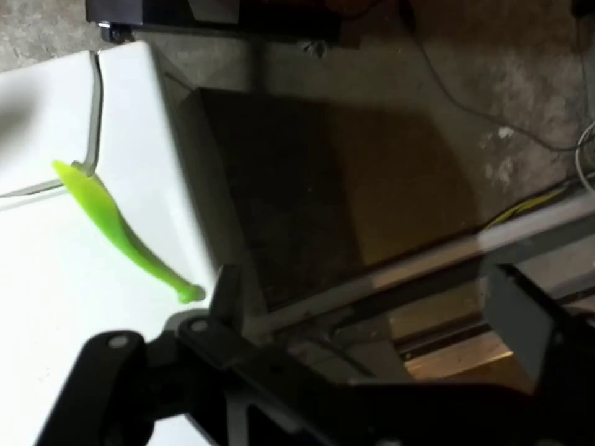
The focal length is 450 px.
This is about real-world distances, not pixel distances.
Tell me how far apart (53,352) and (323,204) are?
103.3 cm

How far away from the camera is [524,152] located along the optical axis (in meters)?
1.461

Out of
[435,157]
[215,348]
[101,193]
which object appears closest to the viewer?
[215,348]

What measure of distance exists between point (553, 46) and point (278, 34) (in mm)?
833

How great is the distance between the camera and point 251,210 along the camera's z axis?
4.525ft

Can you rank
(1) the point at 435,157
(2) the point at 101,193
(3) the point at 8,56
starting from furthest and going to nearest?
(1) the point at 435,157
(3) the point at 8,56
(2) the point at 101,193

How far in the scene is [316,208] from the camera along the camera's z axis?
1405mm

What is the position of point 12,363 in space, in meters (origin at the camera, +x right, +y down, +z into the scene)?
(-0.280, 0.139, 0.436)

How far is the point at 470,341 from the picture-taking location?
4.375 ft

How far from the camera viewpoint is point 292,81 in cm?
131.6

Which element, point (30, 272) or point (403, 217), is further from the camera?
point (403, 217)

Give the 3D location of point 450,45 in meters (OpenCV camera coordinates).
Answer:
(0.447, -0.522, 1.358)

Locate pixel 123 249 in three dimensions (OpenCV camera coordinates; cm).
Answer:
(-16.4, 2.5, 42.1)

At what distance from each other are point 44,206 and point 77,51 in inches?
38.56

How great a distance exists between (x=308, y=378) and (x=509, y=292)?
8.8 cm

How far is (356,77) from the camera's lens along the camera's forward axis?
4.394 feet

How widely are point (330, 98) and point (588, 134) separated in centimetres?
83.8

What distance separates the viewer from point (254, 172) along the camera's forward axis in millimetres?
1356

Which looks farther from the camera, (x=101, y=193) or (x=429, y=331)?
(x=429, y=331)

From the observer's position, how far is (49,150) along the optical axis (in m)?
0.423

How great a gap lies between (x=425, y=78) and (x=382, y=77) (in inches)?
5.15

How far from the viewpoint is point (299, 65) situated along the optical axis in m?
1.309

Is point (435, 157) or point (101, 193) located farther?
point (435, 157)
